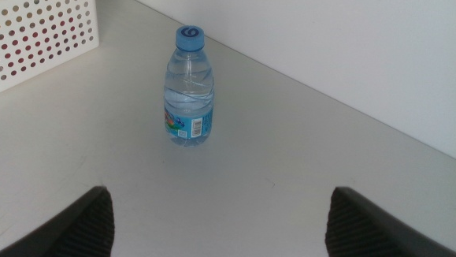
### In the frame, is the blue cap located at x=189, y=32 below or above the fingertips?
Above

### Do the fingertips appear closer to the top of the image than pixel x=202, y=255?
Yes

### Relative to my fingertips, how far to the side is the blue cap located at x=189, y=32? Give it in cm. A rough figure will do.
2cm left

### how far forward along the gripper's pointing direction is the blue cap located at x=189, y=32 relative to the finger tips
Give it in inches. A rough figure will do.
12in

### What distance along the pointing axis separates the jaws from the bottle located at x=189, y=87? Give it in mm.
307mm

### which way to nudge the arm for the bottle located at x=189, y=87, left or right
Left

